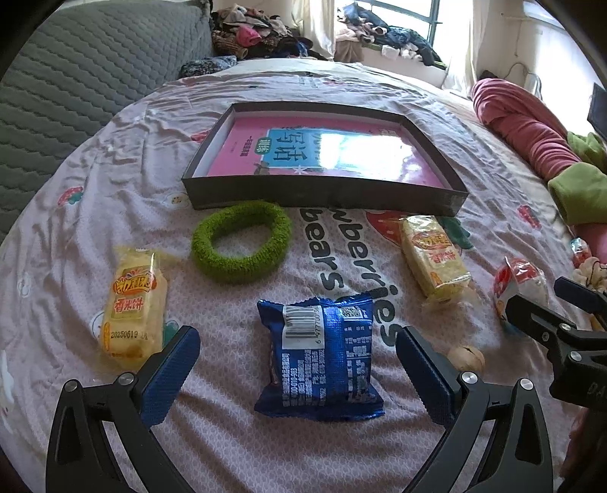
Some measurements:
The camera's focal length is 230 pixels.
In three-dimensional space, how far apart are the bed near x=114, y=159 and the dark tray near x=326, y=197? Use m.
They're about 0.359 m apart.
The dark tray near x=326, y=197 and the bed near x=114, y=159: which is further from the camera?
The bed is farther.
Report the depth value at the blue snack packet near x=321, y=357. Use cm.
Roughly 11.1 cm from the viewpoint.
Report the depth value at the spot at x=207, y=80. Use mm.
It's roughly 552 mm from the lens.
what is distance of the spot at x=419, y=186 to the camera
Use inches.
Roughly 7.9 in.
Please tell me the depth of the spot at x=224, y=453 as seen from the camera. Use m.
0.089 m from the camera.
